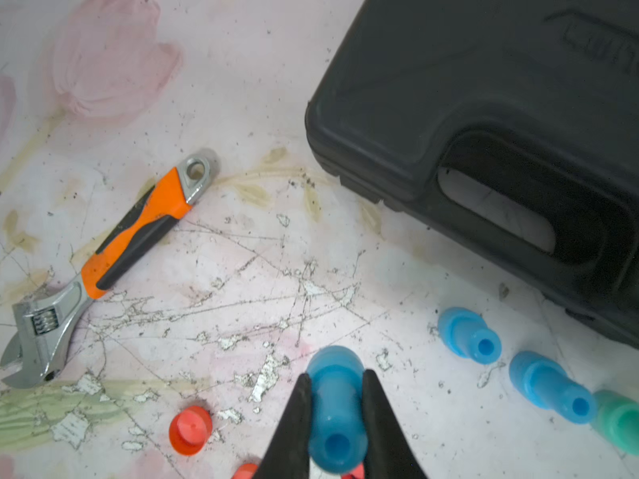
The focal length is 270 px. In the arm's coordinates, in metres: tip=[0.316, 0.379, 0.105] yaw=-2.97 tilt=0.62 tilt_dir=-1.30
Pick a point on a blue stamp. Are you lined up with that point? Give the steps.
Blue stamp: pixel (336, 414)
Where the gripper would land if lowered straight down: (334, 387)
Error right in the picture ≈ 0.001 m
Error up in the picture ≈ -0.001 m
Picture right, in the arm's axes = (cos(yaw), sin(yaw)) = (cos(-2.97), sin(-2.97)) = (-0.985, -0.171)
Picture up, in the arm's axes = (-sin(yaw), cos(yaw)) = (0.171, -0.985)
Move = error right × picture right + error up × picture up = 0.001 × (-0.985, -0.171) + (-0.001) × (0.171, -0.985) = (-0.001, 0.001) m
New position = tip + move = (0.316, 0.379) + (-0.001, 0.001) = (0.315, 0.380) m
Length of the move = √((-0.001)² + 0.001²) = 0.001 m
Lined up (within 0.02 m)? 0.001 < 0.02, so yes
